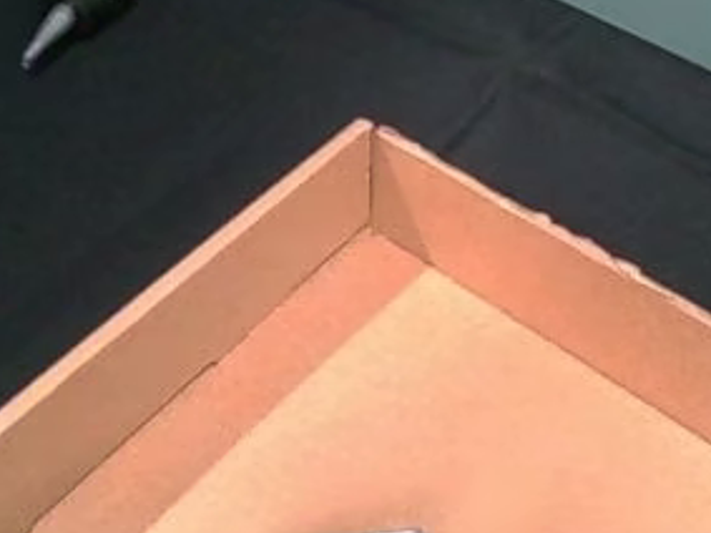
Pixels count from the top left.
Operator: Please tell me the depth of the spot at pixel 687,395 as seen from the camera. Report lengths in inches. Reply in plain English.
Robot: The spot at pixel 687,395 sits about 10.0 inches away.
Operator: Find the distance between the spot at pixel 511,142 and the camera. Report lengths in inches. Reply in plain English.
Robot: I'd estimate 12.8 inches.
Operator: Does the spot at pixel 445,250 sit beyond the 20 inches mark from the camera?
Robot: No
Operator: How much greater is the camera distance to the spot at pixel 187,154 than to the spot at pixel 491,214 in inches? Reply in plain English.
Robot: 2.3 inches.
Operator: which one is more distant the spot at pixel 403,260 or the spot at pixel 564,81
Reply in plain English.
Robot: The more distant is the spot at pixel 564,81.
